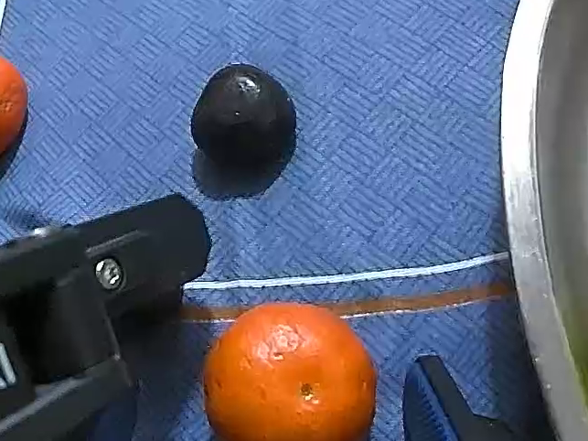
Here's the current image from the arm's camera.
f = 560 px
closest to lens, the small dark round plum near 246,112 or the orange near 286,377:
The orange
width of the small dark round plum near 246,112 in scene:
2.7 centimetres
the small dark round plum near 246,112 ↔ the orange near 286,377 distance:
6.7 centimetres
